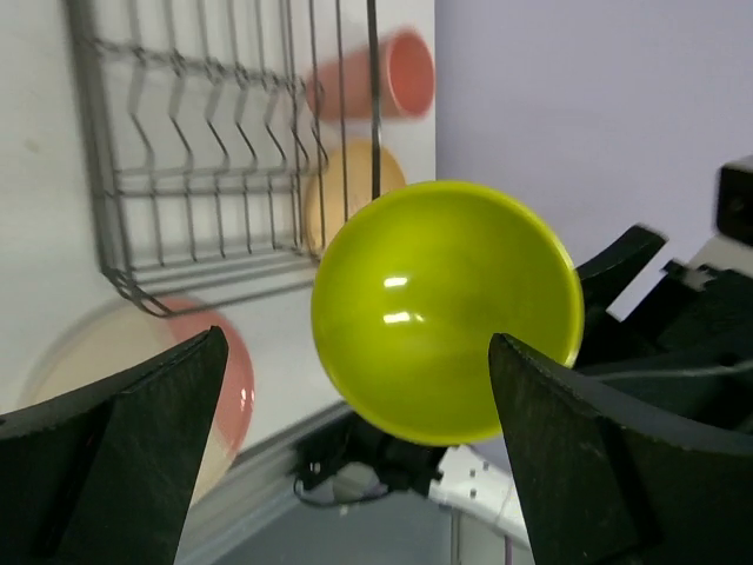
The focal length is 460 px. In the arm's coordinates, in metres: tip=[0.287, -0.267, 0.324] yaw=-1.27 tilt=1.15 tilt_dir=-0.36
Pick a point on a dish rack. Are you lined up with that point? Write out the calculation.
Dish rack: at (205, 140)
Where the gripper would land, going straight down: (29, 285)
Error right in the picture ≈ 0.141 m
Error up in the picture ≈ 0.129 m
Picture right, in the arm's axes = (cos(yaw), sin(yaw)) = (cos(-1.27), sin(-1.27)) = (0.296, -0.955)
Picture up, in the arm's axes = (-sin(yaw), cos(yaw)) = (0.955, 0.296)
Move = error right × picture right + error up × picture up = 0.141 × (0.296, -0.955) + 0.129 × (0.955, 0.296) = (0.165, -0.096) m
New position = tip + move = (0.287, -0.267) + (0.165, -0.096) = (0.452, -0.363) m
Distance to move = √(0.165² + (-0.096)²) = 0.191 m
Lined up (within 0.02 m)? 0.191 ≥ 0.02, so no
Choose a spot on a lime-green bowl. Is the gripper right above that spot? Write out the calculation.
Lime-green bowl: at (445, 264)
Where the gripper would land, going straight down: (29, 285)
Error right in the picture ≈ 0.087 m
Error up in the picture ≈ 0.022 m
Picture right, in the arm's axes = (cos(yaw), sin(yaw)) = (cos(-1.27), sin(-1.27)) = (0.296, -0.955)
Picture up, in the arm's axes = (-sin(yaw), cos(yaw)) = (0.955, 0.296)
Move = error right × picture right + error up × picture up = 0.087 × (0.296, -0.955) + 0.022 × (0.955, 0.296) = (0.047, -0.077) m
New position = tip + move = (0.287, -0.267) + (0.047, -0.077) = (0.334, -0.344) m
Distance to move = √(0.047² + (-0.077)²) = 0.090 m
Lined up (within 0.02 m)? 0.090 ≥ 0.02, so no
